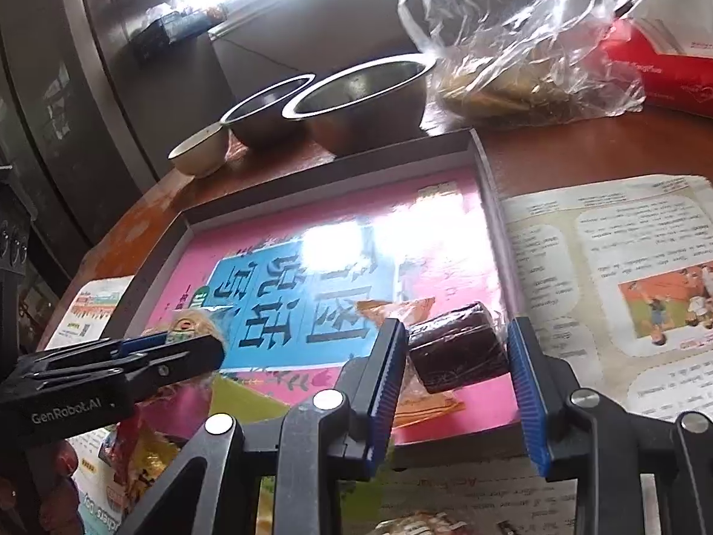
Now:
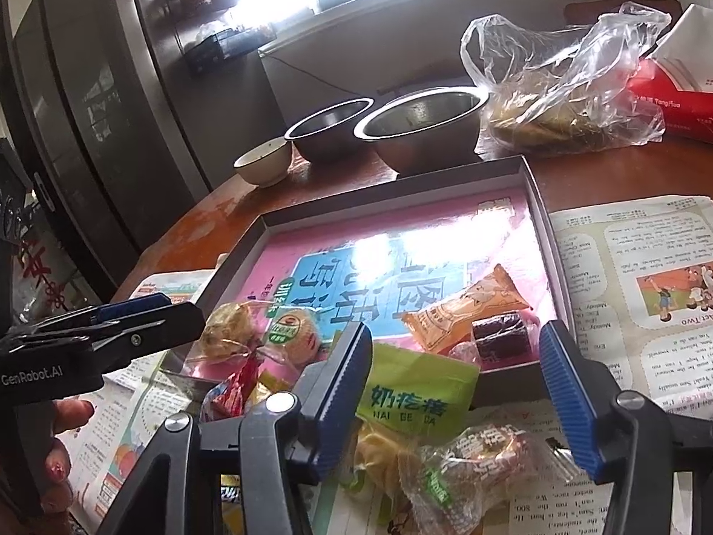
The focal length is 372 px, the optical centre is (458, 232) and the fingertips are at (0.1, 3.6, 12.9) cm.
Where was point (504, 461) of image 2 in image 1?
out of view
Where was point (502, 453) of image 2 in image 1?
out of view
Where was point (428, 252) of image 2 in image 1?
[354, 254]
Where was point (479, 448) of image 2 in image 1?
out of view
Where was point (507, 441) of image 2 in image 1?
out of view
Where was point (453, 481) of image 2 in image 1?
out of view
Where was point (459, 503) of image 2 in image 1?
out of view
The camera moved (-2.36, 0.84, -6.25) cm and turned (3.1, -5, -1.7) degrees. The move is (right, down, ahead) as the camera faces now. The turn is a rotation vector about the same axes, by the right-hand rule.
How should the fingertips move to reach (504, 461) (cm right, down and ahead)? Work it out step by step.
Match in image 1: out of view, so can't triangulate
Depth by eye ≈ 13.6 cm
Right of the camera ≈ 2.0 cm
Down from the camera ≈ 9.8 cm
Offset = (right, down, depth) − fingertips = (2.0, 9.8, 13.6) − (0.1, 3.6, 12.9) = (1.9, 6.2, 0.7) cm
If I closed now, would that point be between the fingertips? no
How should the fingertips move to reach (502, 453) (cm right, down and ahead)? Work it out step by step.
Match in image 1: out of view, so can't triangulate
Depth by eye ≈ 13.8 cm
Right of the camera ≈ 1.9 cm
Down from the camera ≈ 9.4 cm
Offset = (right, down, depth) − fingertips = (1.9, 9.4, 13.8) − (0.1, 3.6, 12.9) = (1.8, 5.8, 0.9) cm
If I closed now, would that point be between the fingertips? no
